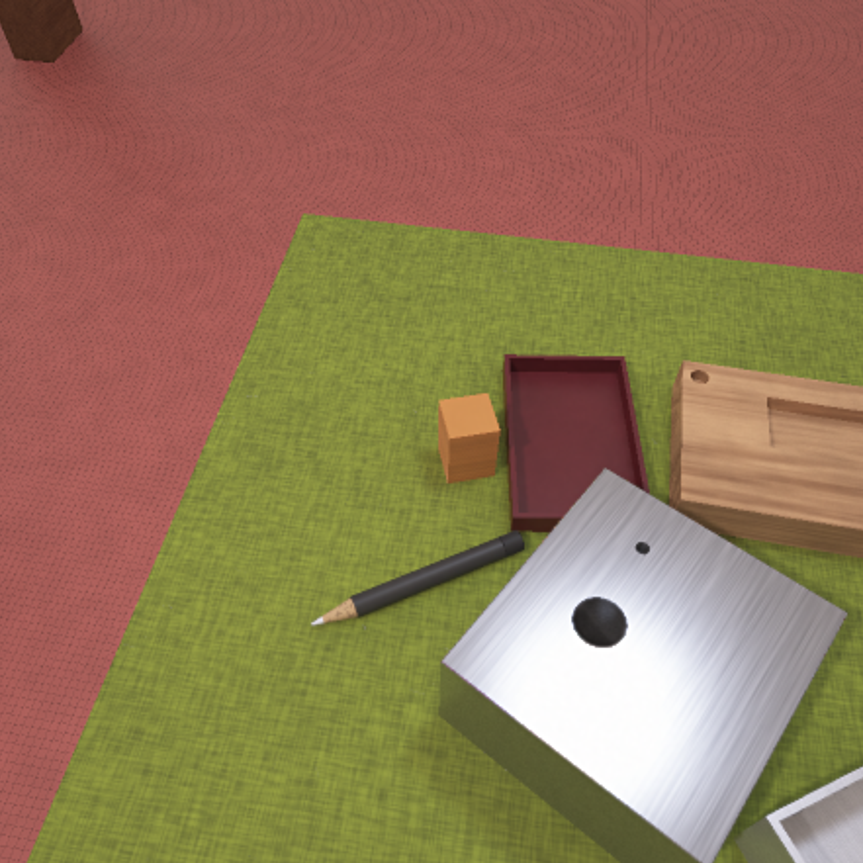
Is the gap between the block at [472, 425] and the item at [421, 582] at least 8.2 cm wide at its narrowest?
No.

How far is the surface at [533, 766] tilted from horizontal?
90°.

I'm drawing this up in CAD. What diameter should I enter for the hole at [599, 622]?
2.8 cm.

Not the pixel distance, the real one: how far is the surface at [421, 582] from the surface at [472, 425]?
10.5 cm.

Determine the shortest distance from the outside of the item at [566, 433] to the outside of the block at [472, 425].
0.9 cm.

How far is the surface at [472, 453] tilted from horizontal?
90°.

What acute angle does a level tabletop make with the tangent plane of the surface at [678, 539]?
0°.

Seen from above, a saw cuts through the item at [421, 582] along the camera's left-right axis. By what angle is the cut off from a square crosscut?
65°.

